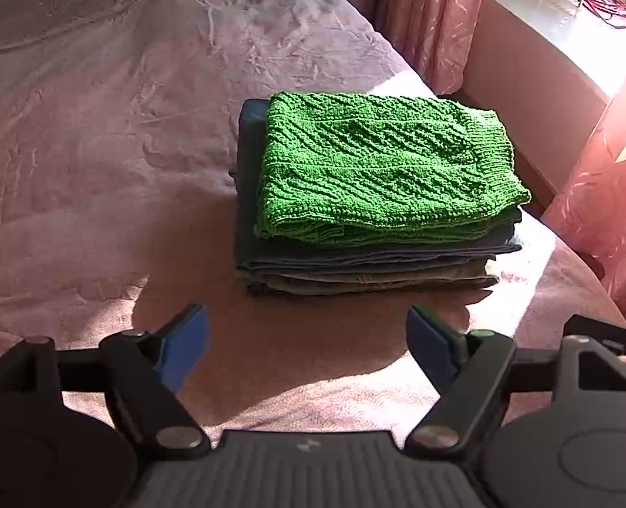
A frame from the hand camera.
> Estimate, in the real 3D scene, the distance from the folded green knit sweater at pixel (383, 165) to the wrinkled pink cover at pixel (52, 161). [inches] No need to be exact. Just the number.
20
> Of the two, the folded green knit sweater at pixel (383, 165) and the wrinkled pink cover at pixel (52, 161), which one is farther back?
wrinkled pink cover
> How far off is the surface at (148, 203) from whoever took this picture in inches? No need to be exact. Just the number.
23
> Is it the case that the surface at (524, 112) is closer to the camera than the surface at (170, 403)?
No.
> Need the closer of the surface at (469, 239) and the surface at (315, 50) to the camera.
surface at (469, 239)
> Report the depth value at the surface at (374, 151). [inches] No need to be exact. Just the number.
19
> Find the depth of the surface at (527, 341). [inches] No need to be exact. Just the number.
17
